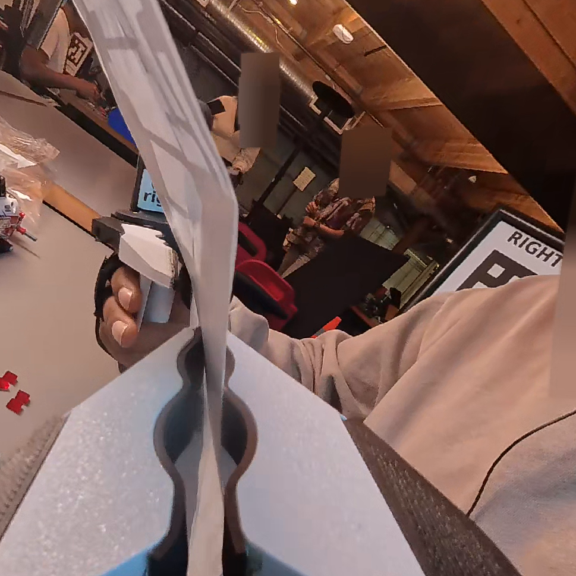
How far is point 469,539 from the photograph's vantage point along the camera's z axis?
72mm

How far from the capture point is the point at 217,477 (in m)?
0.12

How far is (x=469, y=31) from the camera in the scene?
13.887 ft

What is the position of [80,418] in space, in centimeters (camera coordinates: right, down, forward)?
(-4.1, 2.6, 8.6)

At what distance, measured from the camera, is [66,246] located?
0.60 meters

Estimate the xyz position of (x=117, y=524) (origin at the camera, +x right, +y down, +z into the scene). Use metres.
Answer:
(-0.026, 0.036, 0.065)

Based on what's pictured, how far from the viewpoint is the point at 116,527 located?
6.4 cm

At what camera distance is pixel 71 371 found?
348mm

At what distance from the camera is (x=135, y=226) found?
302 millimetres

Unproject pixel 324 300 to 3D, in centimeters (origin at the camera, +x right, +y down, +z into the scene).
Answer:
(8.8, 5.5, 146.0)

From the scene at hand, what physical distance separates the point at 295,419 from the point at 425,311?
1.365 feet

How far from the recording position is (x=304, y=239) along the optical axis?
15.375 feet

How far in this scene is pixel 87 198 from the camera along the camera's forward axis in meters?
0.77
